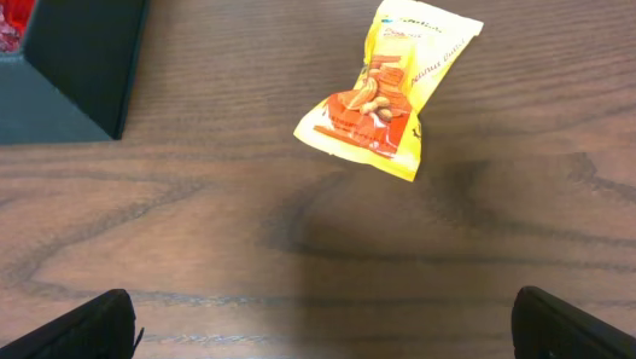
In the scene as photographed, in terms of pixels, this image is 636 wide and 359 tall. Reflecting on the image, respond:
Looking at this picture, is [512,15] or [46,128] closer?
[46,128]

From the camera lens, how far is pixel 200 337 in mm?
191

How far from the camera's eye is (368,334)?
18.9 centimetres

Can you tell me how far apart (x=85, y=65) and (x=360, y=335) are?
0.642ft

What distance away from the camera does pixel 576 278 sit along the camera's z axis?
0.194 meters

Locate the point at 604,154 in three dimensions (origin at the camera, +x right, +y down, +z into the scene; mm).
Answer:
(161, -14, 218)

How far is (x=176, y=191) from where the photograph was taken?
0.724 feet

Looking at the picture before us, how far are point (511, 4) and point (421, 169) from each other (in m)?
0.141

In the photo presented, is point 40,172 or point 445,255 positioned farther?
point 40,172

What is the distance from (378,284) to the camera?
0.646 ft

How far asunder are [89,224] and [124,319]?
14.6cm

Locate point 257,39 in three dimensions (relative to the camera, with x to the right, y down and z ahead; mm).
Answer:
(-40, -93, 260)

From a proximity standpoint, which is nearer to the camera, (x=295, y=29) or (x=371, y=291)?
(x=371, y=291)

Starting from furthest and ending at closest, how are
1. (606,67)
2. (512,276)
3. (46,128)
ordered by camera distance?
(606,67) > (46,128) > (512,276)

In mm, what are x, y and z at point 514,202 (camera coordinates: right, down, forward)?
(106, 12, 210)

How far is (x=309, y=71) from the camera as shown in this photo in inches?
9.76

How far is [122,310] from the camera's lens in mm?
93

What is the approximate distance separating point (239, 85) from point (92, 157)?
0.321 feet

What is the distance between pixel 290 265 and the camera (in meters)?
0.202

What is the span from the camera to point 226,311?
19.5 centimetres

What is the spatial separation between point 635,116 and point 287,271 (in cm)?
21.9

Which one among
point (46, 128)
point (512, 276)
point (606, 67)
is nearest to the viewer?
point (512, 276)

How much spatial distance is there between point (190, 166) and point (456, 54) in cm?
17.1
